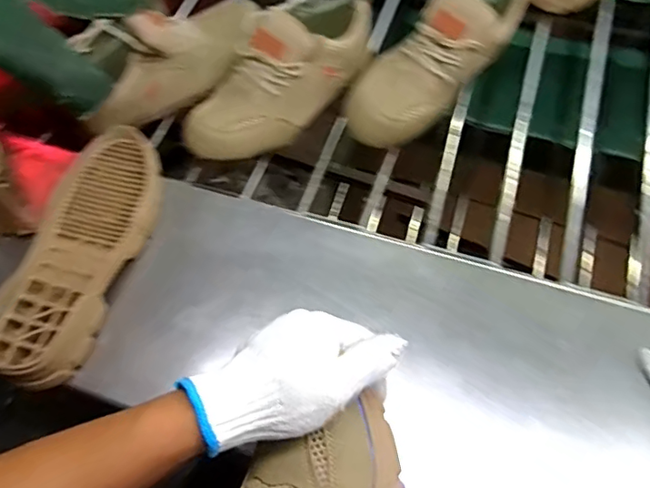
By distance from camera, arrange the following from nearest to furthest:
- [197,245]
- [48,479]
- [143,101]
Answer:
[48,479], [197,245], [143,101]

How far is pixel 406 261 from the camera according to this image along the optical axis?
52.7 cm

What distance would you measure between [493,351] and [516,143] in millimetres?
275

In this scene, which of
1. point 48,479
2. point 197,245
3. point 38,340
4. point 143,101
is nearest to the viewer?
point 48,479

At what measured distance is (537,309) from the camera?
0.498 meters

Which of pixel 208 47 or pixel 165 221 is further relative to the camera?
pixel 208 47

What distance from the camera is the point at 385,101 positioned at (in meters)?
0.594

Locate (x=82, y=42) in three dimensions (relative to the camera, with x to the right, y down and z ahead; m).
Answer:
(-0.266, -0.221, 0.580)

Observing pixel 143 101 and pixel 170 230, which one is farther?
pixel 143 101

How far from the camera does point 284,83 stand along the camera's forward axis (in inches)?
23.87

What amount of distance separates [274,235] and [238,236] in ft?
0.124

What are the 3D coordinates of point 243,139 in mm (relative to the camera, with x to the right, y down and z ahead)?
(-91, -116, 602)

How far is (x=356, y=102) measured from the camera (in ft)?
1.982

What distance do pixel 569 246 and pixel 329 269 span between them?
0.847 ft

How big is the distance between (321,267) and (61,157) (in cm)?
34.5

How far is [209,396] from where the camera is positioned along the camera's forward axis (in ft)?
1.160

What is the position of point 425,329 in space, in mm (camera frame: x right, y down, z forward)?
(91, 78, 509)

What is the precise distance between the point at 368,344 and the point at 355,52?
39.2 centimetres

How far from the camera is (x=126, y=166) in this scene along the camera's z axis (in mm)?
573

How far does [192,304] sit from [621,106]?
2.800 feet

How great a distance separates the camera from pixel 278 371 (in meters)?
0.364

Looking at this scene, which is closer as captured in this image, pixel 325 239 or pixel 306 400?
pixel 306 400

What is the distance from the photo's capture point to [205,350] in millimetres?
504
